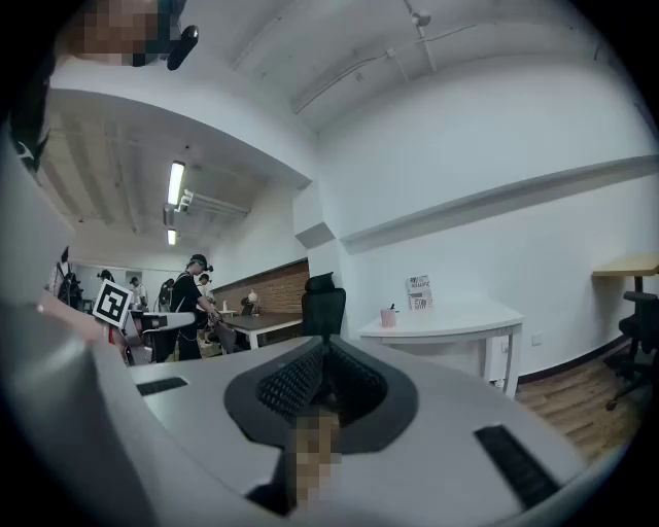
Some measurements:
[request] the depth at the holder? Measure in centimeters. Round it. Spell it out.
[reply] seventy-nine centimetres
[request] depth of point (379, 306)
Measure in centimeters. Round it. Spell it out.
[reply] one hundred thirty-four centimetres
